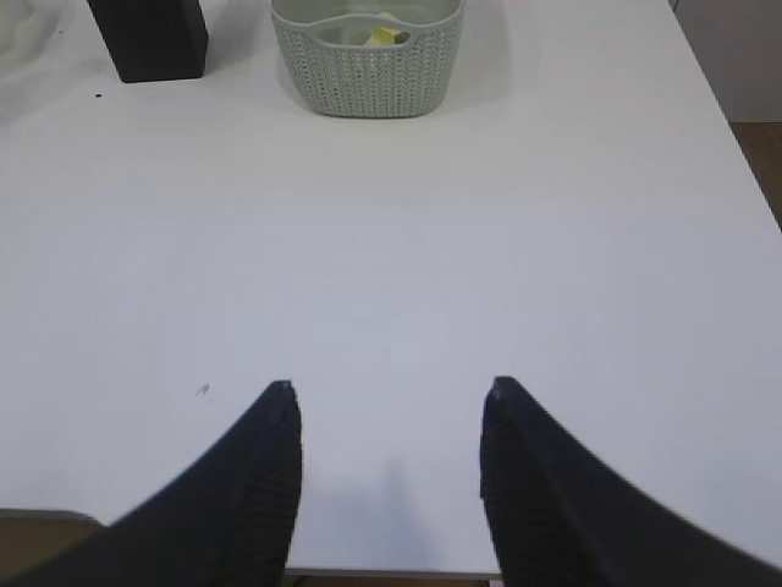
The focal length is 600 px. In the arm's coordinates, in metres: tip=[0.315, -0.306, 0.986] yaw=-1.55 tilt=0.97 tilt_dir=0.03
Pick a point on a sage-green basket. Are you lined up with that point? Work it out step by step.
Sage-green basket: at (367, 67)
Where the gripper would land if it went straight down: (388, 542)
Gap right in the picture ≈ -0.011 m
Gap up in the picture ≈ 0.334 m
Picture right, in the arm's axes = (cos(yaw), sin(yaw)) = (cos(-1.55), sin(-1.55)) = (0.021, -1.000)
Picture up, in the arm's axes = (-sin(yaw), cos(yaw)) = (1.000, 0.021)
Move = gap right × picture right + gap up × picture up = -0.011 × (0.021, -1.000) + 0.334 × (1.000, 0.021) = (0.334, 0.018) m
Target = tip + move = (0.315, -0.306) + (0.334, 0.018) = (0.649, -0.288) m
Length of the move = √(0.334² + 0.018²) = 0.334 m
Lined up (within 0.02 m)? 0.334 ≥ 0.02, so no
